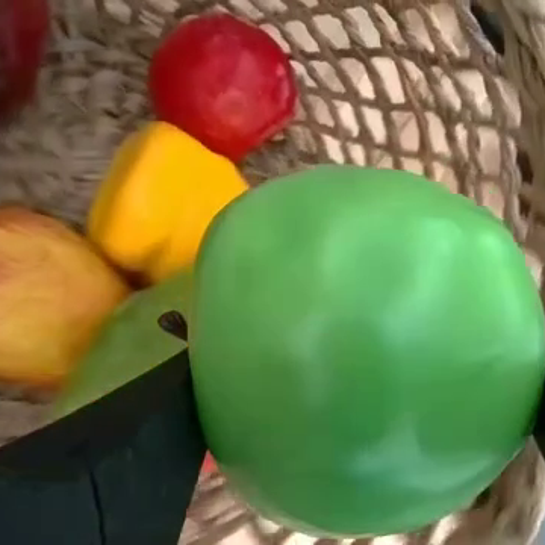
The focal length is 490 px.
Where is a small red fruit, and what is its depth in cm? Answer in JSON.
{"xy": [223, 84], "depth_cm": 24.7}
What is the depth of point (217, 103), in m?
0.25
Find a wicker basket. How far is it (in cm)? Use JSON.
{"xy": [536, 180], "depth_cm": 17.3}
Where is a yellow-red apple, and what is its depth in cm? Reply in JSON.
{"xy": [6, 309], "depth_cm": 19.1}
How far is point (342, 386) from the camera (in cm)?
7.7
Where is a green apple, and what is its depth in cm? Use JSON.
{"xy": [368, 351], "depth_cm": 7.6}
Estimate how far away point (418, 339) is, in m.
0.08
